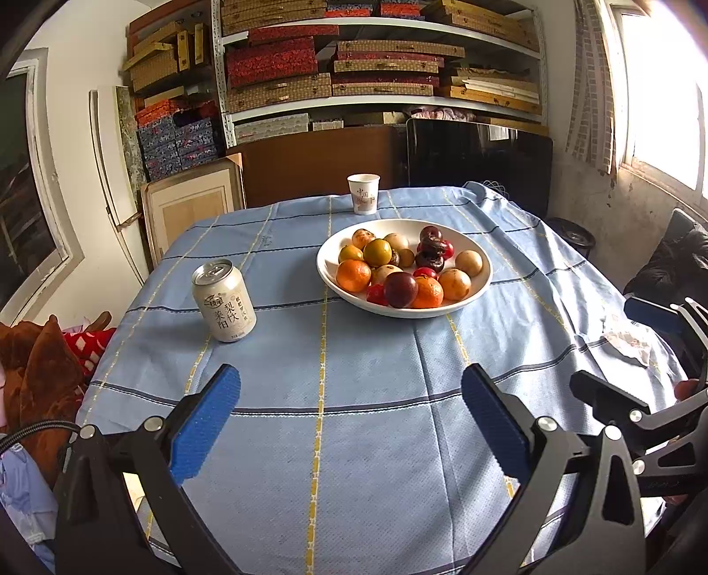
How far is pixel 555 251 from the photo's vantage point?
16.38 inches

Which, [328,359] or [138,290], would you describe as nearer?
[328,359]

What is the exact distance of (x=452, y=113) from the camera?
1218 mm

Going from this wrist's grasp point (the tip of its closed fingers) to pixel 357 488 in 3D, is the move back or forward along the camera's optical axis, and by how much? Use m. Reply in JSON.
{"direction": "forward", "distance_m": 0.044}

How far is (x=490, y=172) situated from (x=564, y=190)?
564mm

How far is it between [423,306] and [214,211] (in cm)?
130.9

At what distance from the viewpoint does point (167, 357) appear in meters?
0.292

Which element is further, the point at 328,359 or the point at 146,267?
the point at 146,267

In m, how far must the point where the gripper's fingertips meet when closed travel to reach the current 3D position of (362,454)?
0.125

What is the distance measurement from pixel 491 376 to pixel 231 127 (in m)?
1.505

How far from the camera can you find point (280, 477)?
0.184 meters

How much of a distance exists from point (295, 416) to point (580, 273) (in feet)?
1.671

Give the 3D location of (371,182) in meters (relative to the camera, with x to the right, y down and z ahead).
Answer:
(0.045, -0.235, 0.556)

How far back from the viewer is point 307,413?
0.237 m

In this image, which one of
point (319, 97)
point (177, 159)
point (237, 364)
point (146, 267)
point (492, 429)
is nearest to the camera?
point (492, 429)

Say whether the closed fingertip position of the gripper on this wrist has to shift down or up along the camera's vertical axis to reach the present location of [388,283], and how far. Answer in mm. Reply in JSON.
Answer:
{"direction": "up", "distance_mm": 44}

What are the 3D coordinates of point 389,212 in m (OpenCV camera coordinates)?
(0.091, -0.182, 0.610)

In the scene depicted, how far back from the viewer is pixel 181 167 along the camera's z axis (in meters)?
1.237

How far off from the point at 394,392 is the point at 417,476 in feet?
0.291

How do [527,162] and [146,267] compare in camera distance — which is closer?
[527,162]

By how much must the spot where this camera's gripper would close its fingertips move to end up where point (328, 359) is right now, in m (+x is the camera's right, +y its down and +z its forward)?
(-0.023, 0.039, 0.158)

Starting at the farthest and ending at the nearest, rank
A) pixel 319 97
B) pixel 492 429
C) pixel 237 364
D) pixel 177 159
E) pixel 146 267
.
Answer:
pixel 146 267, pixel 177 159, pixel 319 97, pixel 237 364, pixel 492 429

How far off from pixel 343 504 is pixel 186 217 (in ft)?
4.913

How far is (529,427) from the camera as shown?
6.2 cm

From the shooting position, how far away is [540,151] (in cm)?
116.1

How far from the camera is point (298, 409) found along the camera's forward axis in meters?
0.241

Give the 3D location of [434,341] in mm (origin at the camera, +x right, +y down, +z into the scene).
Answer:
(96, 57, 296)
